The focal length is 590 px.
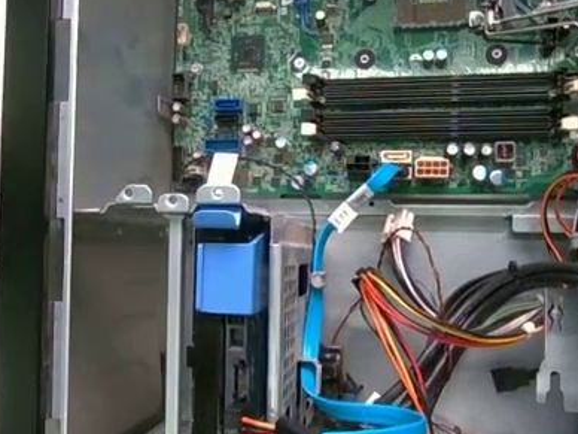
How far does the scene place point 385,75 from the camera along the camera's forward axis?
1.191 ft

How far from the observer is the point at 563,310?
294 mm

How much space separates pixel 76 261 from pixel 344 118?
0.178 metres

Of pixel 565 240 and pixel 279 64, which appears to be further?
pixel 279 64

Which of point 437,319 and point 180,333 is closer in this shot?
point 180,333

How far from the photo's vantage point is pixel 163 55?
0.377 metres

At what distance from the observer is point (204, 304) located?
0.224m

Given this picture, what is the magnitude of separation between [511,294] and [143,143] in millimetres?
224

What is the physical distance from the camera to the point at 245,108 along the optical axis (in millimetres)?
378

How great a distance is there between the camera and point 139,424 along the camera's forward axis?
1.074 feet

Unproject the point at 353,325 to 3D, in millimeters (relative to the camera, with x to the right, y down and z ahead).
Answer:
(41, 68, 368)

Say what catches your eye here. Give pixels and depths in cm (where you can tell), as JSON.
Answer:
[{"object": "disk", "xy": [227, 373], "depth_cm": 22.6}, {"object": "blue flat cable", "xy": [356, 415]}]

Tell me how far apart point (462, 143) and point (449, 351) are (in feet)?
0.403

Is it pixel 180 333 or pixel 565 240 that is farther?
pixel 565 240

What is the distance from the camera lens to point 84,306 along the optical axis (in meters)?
0.281

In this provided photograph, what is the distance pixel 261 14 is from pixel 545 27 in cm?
16.9

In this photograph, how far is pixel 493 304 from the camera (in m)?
0.314

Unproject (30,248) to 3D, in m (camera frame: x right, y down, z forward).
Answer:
(-0.099, 0.012, 0.223)
